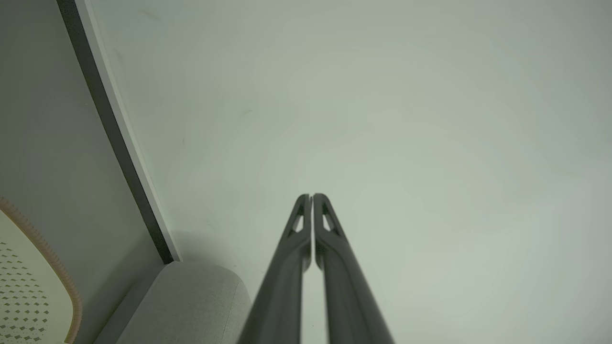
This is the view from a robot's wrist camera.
The spot at pixel <443, 143> from the spot at pixel <269, 243>, distance? (in mm)
Answer:
~609 mm.
The spot at pixel <122, 150> from the spot at pixel <368, 254>, distance? (in mm)
Answer:
~821 mm.
The spot at pixel <376, 102> from the spot at pixel <114, 43>, distance? (in mm)
Answer:
~606 mm.
Going by depth from the camera, is the spot at pixel <114, 43> the nearer one relative to the spot at pixel <443, 143>? True or false?
Answer:
True.
Range to the spot at pixel <376, 102>? (in mm)
Answer:
~558 mm.
Which of the spot at pixel <368, 254> and the spot at pixel <366, 134> is at the greater distance from the camera?
Answer:
The spot at pixel <368, 254>.
Camera distance of the spot at pixel <122, 150>? (in mm)
Answer:
~611 mm.
